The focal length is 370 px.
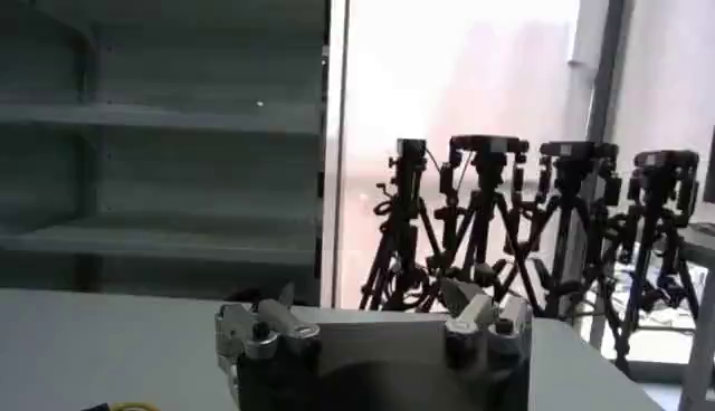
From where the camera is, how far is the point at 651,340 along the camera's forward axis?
5.964 feet

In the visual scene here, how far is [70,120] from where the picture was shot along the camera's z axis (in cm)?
100.7

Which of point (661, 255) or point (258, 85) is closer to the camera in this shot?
point (661, 255)

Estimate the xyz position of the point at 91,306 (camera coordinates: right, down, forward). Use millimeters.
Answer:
(-389, 135, 525)

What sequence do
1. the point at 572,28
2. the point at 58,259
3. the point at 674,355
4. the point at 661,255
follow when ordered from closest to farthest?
the point at 661,255 → the point at 58,259 → the point at 572,28 → the point at 674,355

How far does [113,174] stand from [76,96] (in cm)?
29.2

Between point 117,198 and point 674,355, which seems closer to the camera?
point 117,198

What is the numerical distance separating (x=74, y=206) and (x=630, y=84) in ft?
7.187

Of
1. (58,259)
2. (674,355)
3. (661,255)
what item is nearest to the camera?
(661,255)

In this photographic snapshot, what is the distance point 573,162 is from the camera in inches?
45.67

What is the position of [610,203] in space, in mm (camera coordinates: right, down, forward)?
(712, -25, 1050)

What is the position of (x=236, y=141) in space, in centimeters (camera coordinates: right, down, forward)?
(-45.9, -26.1, 135.0)

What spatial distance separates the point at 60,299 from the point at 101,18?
109.2 cm

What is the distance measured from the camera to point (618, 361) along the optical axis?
3.866 ft

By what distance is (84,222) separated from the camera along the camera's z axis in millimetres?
1245

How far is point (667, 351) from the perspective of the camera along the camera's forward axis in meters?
1.809

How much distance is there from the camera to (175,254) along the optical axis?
104.8cm

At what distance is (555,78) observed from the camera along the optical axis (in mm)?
1526

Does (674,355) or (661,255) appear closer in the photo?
(661,255)

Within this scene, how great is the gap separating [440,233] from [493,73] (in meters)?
0.719

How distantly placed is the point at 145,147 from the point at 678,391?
2.581 m

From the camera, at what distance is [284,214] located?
4.575ft

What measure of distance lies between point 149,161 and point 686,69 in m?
2.145
